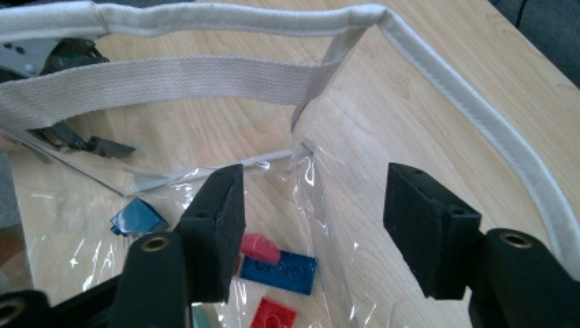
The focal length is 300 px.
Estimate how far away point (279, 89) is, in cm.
16.3
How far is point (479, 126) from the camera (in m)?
0.13
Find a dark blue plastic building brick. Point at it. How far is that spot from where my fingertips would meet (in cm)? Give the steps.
Where the fingertips would meet: pixel (313, 181), depth ≈ 11.2 cm
Dark blue plastic building brick: pixel (289, 276), depth ≈ 26.0 cm
Forward = object depth - fingertip depth = 26.0 - 11.2 = 14.8 cm
Right of the fingertips ≈ -0.9 cm
Down from the fingertips ≈ 9.2 cm
Total distance = sqrt(forward^2 + right^2 + down^2) = sqrt(14.8^2 + (-0.9)^2 + 9.2^2) = 17.4 cm
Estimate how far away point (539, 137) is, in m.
0.32
